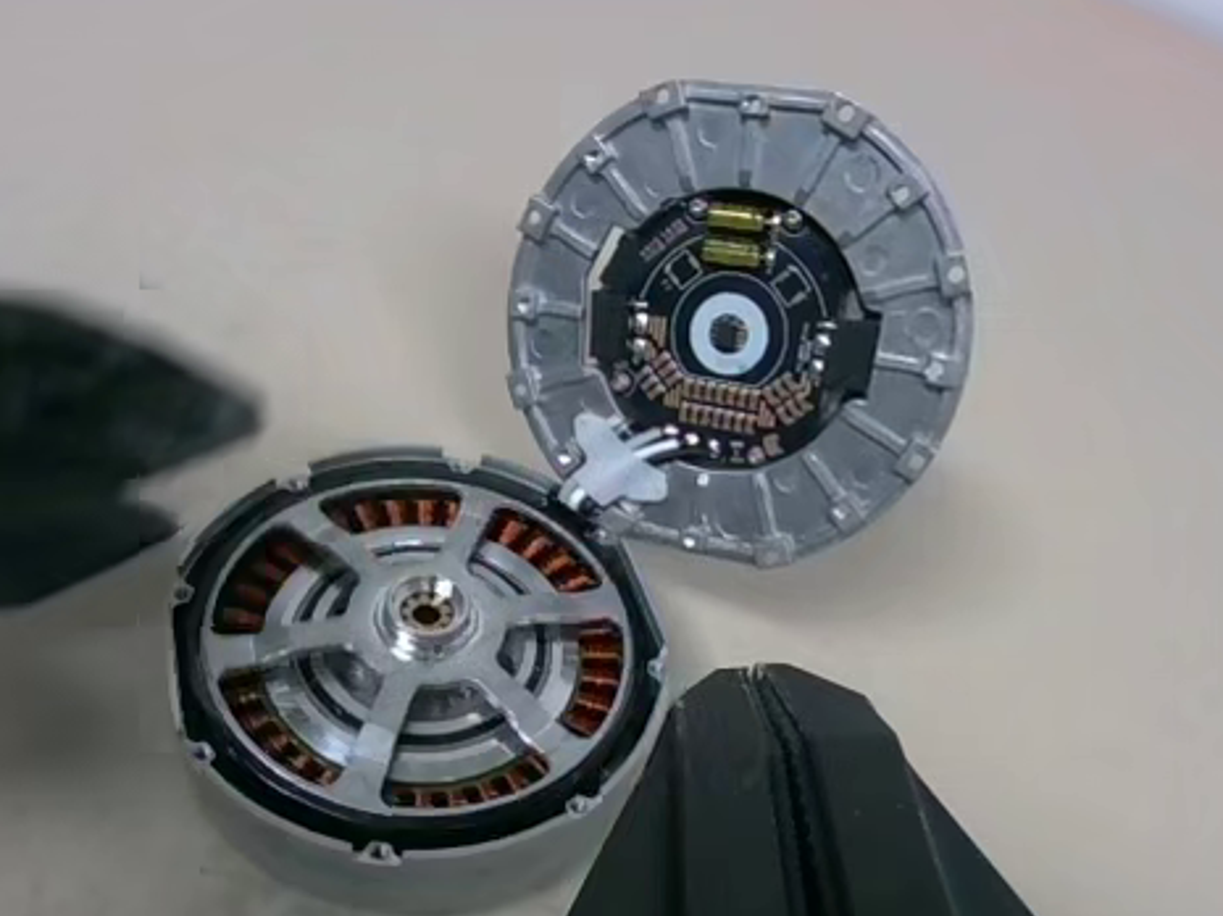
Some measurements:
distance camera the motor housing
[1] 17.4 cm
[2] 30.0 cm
1
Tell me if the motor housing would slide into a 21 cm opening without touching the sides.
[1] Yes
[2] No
1
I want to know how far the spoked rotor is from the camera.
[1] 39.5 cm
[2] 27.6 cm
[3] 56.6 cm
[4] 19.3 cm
4
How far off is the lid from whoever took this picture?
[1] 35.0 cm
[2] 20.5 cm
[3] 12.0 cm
2
